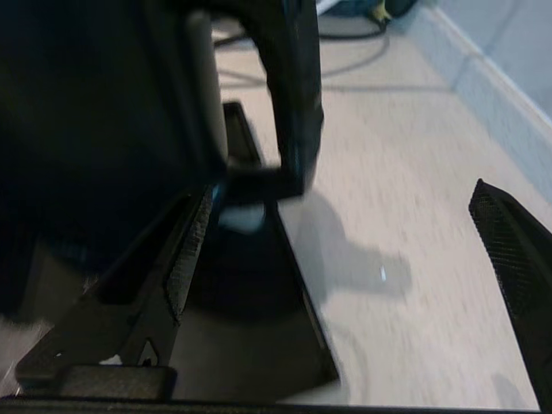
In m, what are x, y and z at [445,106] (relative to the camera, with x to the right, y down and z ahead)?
(0.183, -0.108, 0.383)

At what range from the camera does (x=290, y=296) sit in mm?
239

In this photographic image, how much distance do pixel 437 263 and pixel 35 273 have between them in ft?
0.881

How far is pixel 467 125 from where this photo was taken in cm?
36.8

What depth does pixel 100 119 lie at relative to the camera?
0.525ft

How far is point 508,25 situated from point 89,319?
423mm

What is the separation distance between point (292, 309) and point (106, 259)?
11.4cm

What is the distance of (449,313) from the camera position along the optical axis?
0.247 meters

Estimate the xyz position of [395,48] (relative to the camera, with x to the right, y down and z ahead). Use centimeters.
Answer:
(14.5, -19.1, 43.5)

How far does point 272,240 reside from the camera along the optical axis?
260 mm

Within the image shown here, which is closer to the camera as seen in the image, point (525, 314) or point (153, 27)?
point (525, 314)

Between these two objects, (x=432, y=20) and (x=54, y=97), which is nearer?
(x=54, y=97)

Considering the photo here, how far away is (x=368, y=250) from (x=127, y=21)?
209 millimetres

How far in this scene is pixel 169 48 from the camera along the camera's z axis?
145 mm

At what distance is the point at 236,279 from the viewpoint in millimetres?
243

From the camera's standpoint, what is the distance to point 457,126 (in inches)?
14.40

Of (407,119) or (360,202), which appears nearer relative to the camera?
(360,202)
